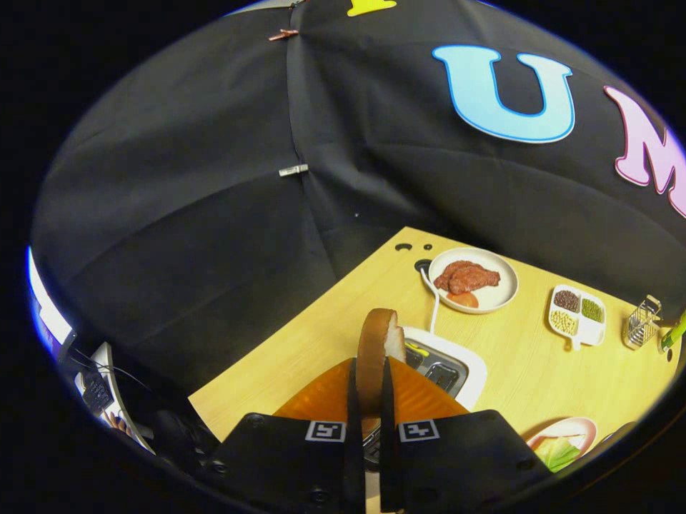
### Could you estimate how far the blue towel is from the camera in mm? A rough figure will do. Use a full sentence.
This image doesn't seem to have a blue towel in it.

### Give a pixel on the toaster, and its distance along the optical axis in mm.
460,371, 162 mm

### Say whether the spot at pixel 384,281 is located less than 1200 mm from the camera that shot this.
Yes

